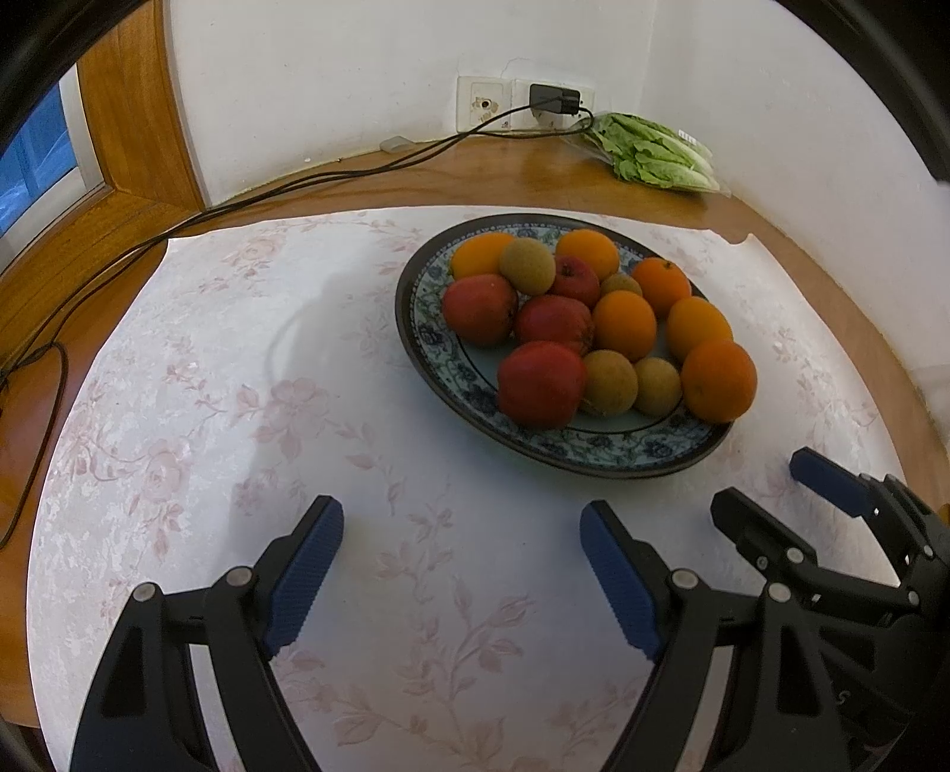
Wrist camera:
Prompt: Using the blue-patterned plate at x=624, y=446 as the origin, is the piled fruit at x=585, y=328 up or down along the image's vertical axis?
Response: Up.

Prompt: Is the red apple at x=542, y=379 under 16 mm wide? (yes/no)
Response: No.

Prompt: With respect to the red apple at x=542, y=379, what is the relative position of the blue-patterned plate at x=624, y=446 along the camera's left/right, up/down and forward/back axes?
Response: Right 37 mm, down 24 mm and forward 15 mm.

